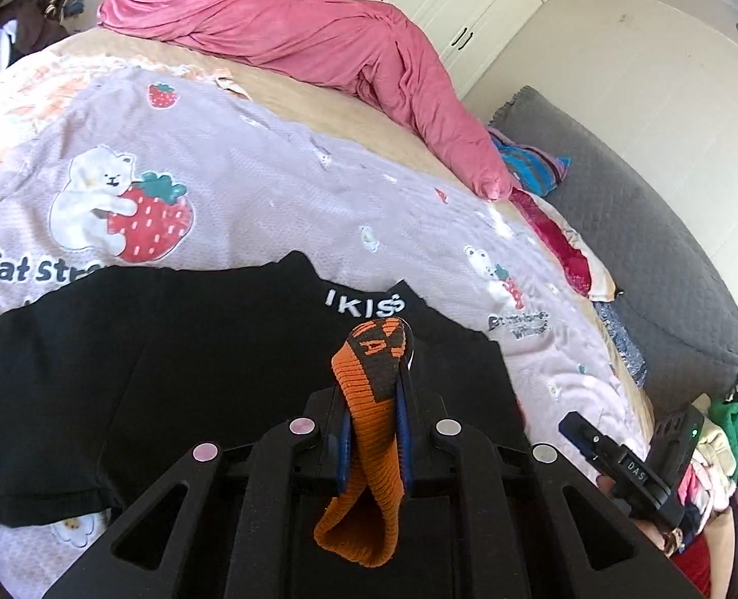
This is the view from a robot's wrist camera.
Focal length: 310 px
I want to know how far the surface at x=275, y=70 is from the camera. Give it in mm. Tell me briefly. Answer: 748 mm, roughly.
Find the distance between the orange ribbed cuff and the camera. Give it in mm. Tell me briefly. Write "missing" for anything that's not in the picture. Answer: 94 mm.
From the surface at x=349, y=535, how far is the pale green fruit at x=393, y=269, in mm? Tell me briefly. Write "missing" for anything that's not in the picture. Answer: missing
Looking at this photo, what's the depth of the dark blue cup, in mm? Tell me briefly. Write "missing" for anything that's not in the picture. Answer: missing
Which one is closer to the lens, the surface at x=578, y=64 or the surface at x=260, y=156, in this image? Tell me briefly. Answer: The surface at x=260, y=156 is in front.
